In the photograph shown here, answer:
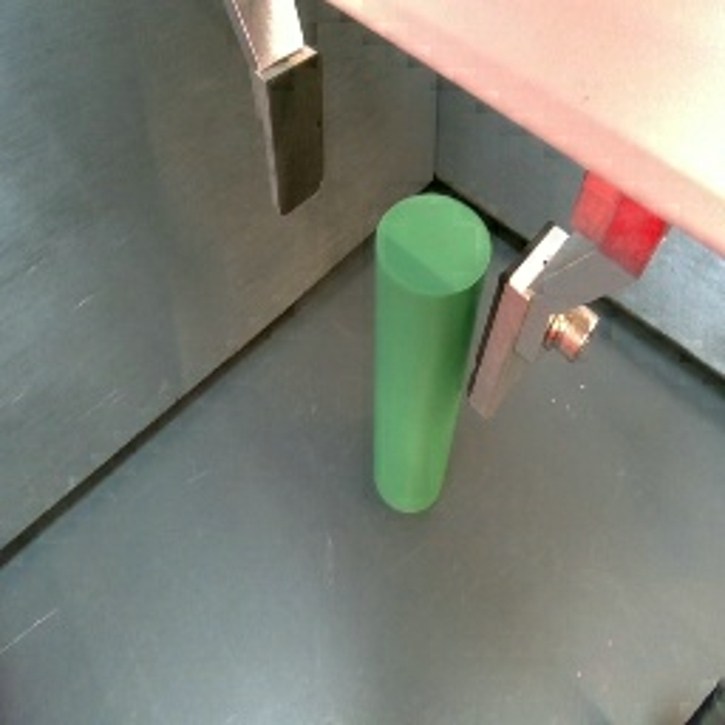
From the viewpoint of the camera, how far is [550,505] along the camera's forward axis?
0.19 metres

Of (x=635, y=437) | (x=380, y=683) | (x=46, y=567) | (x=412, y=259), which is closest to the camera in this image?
(x=412, y=259)

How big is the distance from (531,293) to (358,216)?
0.561 ft

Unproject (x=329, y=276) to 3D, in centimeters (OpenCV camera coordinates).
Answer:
(-1.4, -4.0, 26.4)

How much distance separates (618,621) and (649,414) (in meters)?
0.08

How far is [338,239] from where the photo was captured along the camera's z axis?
258 millimetres

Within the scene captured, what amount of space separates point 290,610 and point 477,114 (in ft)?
0.79

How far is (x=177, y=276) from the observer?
0.698ft

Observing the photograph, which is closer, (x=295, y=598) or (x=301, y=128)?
(x=301, y=128)

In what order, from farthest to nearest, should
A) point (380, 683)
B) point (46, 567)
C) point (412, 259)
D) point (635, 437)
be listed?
point (635, 437) → point (46, 567) → point (380, 683) → point (412, 259)

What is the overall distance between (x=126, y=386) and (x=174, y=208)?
6.7cm

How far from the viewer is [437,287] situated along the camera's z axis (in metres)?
0.12

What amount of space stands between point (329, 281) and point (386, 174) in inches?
2.44

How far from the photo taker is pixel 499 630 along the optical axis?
17.0 cm

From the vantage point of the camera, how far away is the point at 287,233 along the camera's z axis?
0.790 ft

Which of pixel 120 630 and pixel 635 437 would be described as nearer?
pixel 120 630

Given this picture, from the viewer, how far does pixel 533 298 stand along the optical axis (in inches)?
4.16

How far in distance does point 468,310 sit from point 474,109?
0.638ft

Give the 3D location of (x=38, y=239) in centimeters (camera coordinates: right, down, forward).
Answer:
(-13.3, -4.0, 18.5)

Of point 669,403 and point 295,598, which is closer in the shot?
point 295,598

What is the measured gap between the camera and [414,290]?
11.7cm

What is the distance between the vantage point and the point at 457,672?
0.536 feet

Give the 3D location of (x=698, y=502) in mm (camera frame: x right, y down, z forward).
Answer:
(151, 45, 193)
